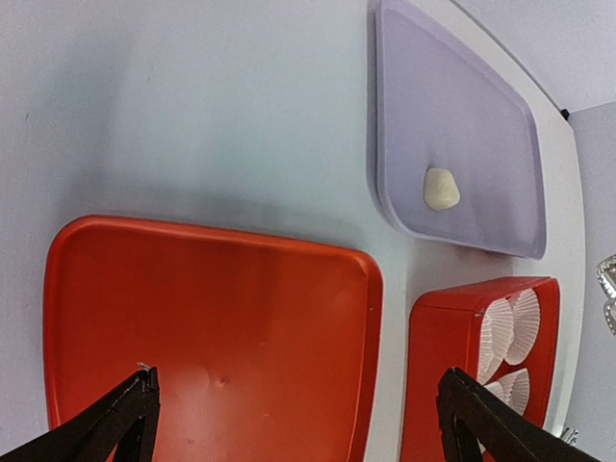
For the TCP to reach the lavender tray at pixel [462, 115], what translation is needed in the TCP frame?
159 millimetres right, then 65 millimetres up, then 237 millimetres forward
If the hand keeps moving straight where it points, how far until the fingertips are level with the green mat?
green mat not found
